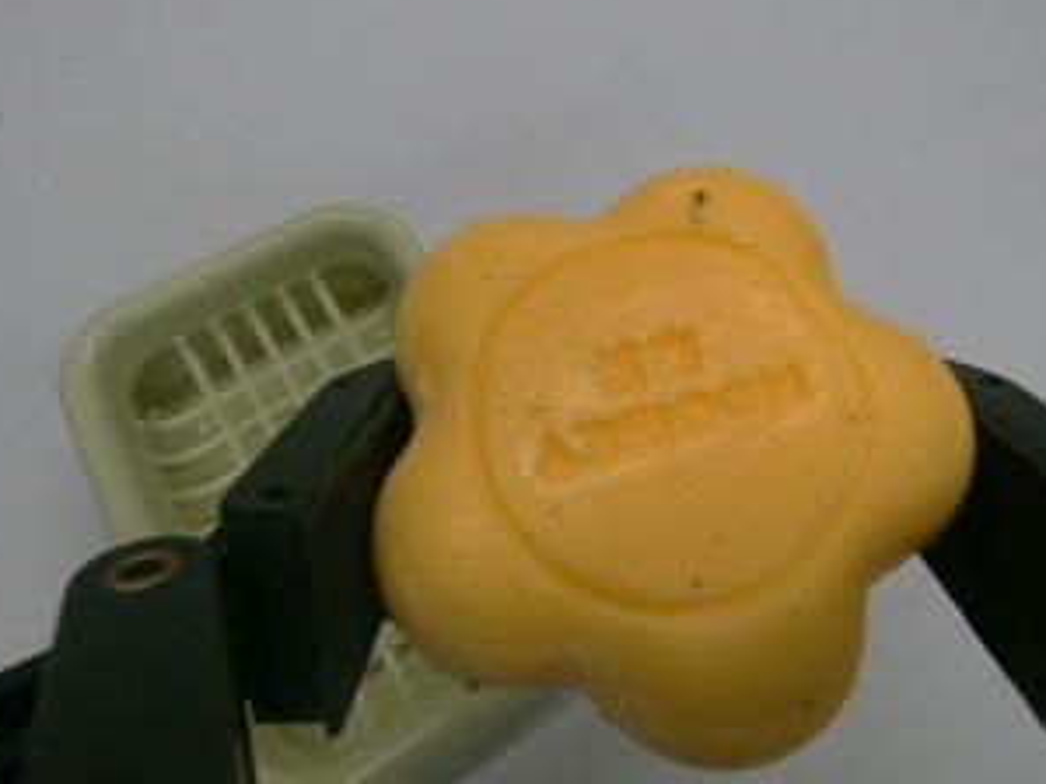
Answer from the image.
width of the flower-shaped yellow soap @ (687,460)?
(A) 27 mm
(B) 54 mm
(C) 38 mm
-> (B) 54 mm
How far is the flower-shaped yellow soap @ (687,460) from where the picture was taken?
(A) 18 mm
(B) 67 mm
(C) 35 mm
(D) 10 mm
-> (B) 67 mm
